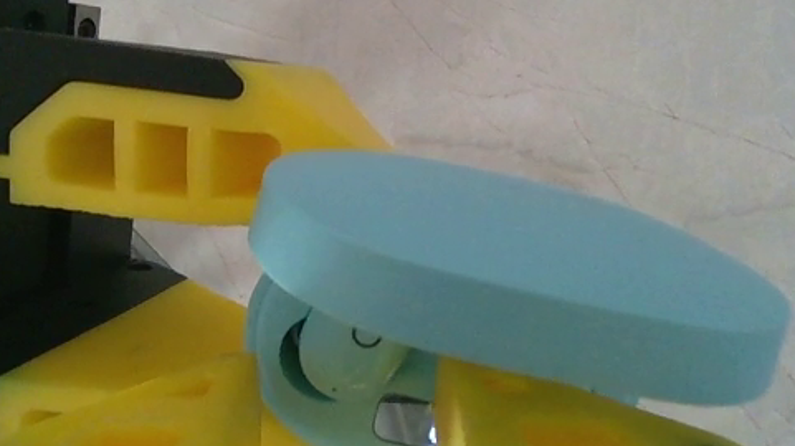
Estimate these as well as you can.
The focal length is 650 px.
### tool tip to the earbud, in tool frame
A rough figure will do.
0 mm to the right, 3 mm up and 1 mm forward.

